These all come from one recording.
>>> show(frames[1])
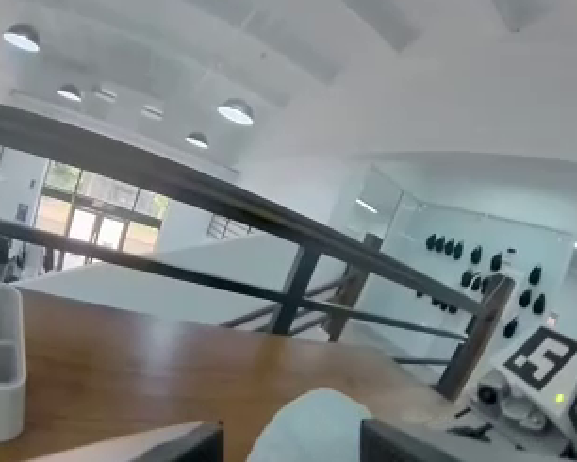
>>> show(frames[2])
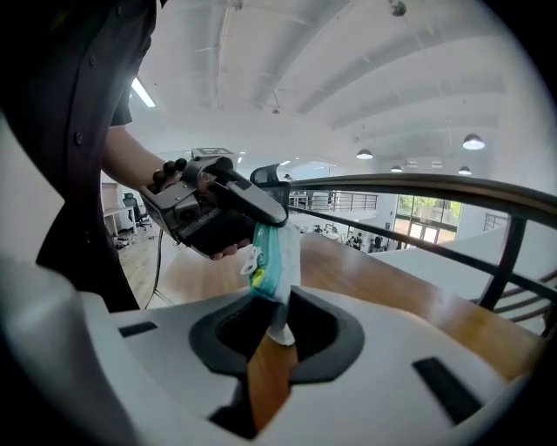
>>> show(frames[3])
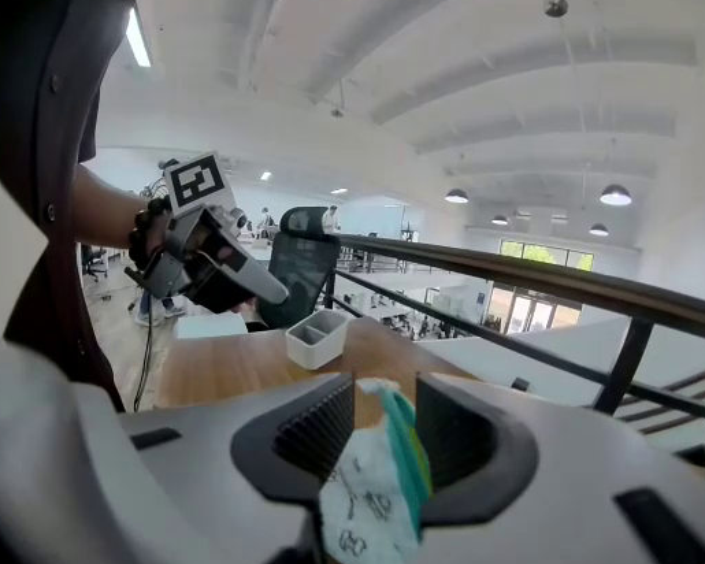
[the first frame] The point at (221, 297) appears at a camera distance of 2.28 metres.
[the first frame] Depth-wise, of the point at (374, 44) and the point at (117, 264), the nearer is the point at (117, 264).
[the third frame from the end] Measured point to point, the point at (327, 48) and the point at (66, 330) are 4.69 metres apart.
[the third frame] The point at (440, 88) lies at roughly 2.40 metres from the camera.
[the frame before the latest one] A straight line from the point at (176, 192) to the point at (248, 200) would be 0.09 metres long.
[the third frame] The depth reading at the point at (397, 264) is 6.20 metres.
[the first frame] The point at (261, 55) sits 4.40 metres from the camera.
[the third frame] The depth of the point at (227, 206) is 0.22 metres.
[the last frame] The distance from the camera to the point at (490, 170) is 4.10 metres.
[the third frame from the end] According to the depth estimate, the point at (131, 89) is 5.24 metres from the camera.
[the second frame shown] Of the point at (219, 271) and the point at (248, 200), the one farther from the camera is the point at (219, 271).
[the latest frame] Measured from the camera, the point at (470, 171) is 4.55 metres away.
